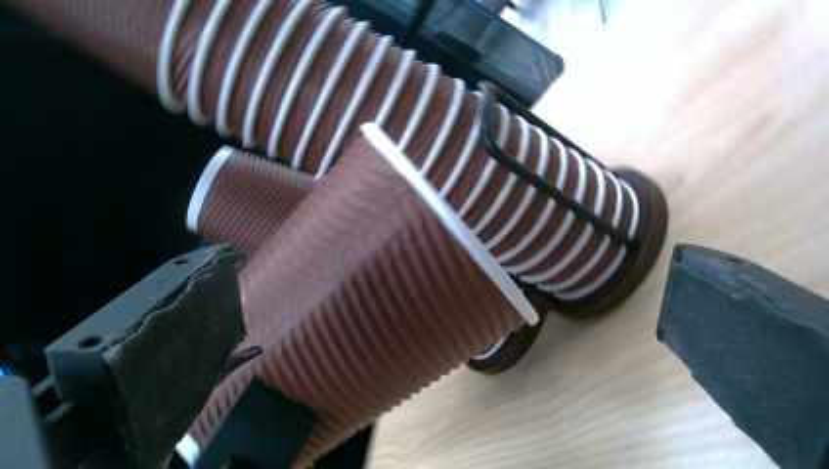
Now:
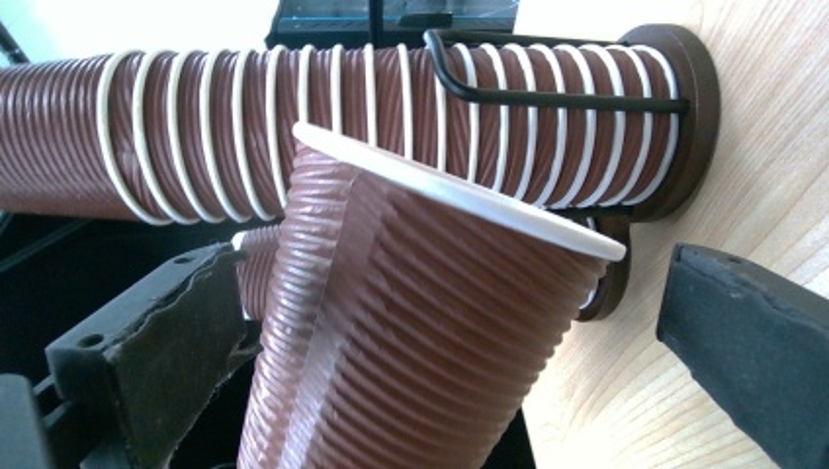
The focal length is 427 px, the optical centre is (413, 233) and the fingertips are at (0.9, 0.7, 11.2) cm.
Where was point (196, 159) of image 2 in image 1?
[248, 77]
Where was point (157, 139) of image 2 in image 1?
[223, 43]
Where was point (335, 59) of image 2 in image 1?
[406, 62]
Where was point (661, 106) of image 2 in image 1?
[620, 237]
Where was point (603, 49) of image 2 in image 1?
[600, 171]
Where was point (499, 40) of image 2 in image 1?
[530, 118]
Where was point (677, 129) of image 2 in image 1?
[621, 259]
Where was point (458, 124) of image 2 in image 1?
[473, 169]
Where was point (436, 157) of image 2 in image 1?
[443, 185]
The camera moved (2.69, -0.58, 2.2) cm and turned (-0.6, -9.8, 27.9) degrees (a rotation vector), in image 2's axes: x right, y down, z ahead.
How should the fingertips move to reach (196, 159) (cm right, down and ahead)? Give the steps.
In image 1: (248, 77)
Lens distortion: small
Without the rotation = (248, 77) rotated by (0.6, 9.8, -27.9) degrees = (274, 155)
Disparity in x = 274 − 196 = 78 px
Pixels from centre = 274 − 413 = -139 px
Depth = (focal length × move right − pixels from centre × move ahead) / disparity = (427 × 2.69 − (-139) × 2.2) / 78 = (1148.63 − (-305.8)) / 78 = 1454.43 / 78 = 18.6 cm
Right of the camera = (x − centre x) × depth / focal length = (196 − 413) × 18.6 / 427 = -9.5 cm
Down from the camera = (y − centre y) × depth / focal length = (159 − 233) × 18.6 / 427 = -3.2 cm
Offset = (right, down, depth) − fingertips = (-9.5, -3.2, 18.6) − (0.9, 0.7, 11.2) = (-10.4, -3.9, 7.4) cm
If I closed now, would that point be between the fingertips? no
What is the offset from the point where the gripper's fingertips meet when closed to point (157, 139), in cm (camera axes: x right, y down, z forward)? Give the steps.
In image 1: (223, 43)
Lens distortion: small
Without the rotation = (223, 43) rotated by (0.6, 9.8, -27.9) degrees = (241, 139)
Disparity in x = 241 − 157 = 84 px
Pixels from centre = 241 − 413 = -172 px
Depth = (focal length × move right − pixels from centre × move ahead) / disparity = (427 × 2.69 − (-172) × 2.2) / 84 = (1148.63 − (-378.4)) / 84 = 1527.03 / 84 = 18.2 cm
Right of the camera = (x − centre x) × depth / focal length = (157 − 413) × 18.2 / 427 = -10.9 cm
Down from the camera = (y − centre y) × depth / focal length = (139 − 233) × 18.2 / 427 = -4.0 cm
Offset = (right, down, depth) − fingertips = (-10.9, -4.0, 18.2) − (0.9, 0.7, 11.2) = (-11.8, -4.7, 7.0) cm
If I closed now, would that point be between the fingertips? no
